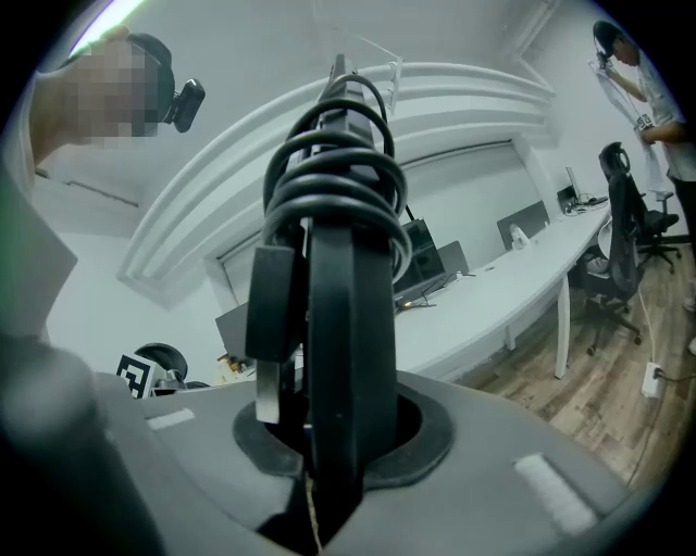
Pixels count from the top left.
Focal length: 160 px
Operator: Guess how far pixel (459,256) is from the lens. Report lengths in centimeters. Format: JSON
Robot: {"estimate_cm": 98.5}
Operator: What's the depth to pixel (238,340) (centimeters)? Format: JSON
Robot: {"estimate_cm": 100.9}
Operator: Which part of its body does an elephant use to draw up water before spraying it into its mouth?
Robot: An elephant uses its trunk to draw up water.
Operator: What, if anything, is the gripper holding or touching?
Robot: The gripper does not appear to be gripping any separate object.
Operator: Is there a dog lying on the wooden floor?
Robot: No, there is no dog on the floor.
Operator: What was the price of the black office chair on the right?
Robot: The photo cannot show its price.
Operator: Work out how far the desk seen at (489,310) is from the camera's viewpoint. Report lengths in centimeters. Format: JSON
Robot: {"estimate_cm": 52.3}
